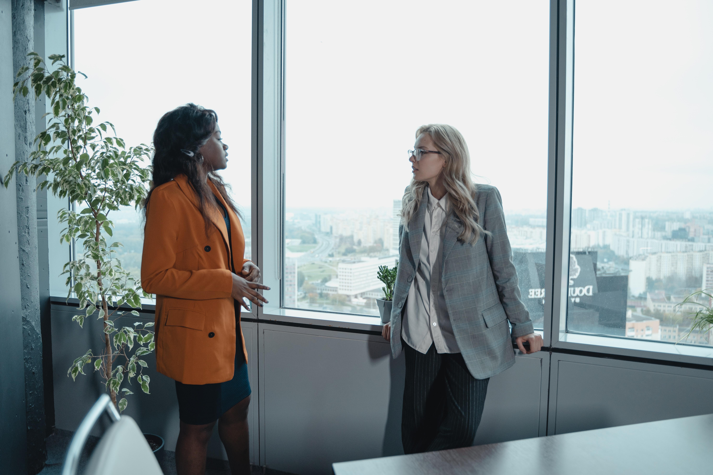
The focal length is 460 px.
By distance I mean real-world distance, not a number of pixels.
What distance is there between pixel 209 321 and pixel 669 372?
1888 mm

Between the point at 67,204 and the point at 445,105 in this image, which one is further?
the point at 67,204

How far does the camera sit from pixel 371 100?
251cm

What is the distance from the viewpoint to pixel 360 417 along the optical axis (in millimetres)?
2379

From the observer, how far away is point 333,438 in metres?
2.43

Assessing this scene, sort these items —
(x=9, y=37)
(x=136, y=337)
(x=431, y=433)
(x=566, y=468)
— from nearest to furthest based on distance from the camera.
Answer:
(x=566, y=468) < (x=431, y=433) < (x=9, y=37) < (x=136, y=337)

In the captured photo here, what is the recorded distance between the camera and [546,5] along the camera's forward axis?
2.19 metres

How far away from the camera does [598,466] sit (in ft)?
3.04

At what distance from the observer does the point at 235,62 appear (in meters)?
2.70

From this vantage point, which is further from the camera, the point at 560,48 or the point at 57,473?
the point at 57,473

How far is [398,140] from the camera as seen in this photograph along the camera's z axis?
2.46 metres

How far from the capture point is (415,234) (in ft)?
6.12

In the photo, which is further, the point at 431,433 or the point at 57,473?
the point at 57,473

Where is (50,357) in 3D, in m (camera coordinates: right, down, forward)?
(-1.98, 0.78, 2.96)

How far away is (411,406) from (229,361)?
0.76 m

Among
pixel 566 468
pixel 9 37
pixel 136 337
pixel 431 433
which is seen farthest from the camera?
pixel 136 337

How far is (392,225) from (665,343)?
1373 millimetres

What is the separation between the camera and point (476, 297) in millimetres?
1749

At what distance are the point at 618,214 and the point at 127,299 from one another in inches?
96.8

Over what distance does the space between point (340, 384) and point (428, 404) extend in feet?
2.10

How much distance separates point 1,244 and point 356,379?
1874 mm

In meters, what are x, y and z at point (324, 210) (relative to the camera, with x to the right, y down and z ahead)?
(-0.19, -0.16, 2.65)

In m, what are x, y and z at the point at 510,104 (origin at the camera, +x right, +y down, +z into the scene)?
(0.76, -0.66, 2.26)
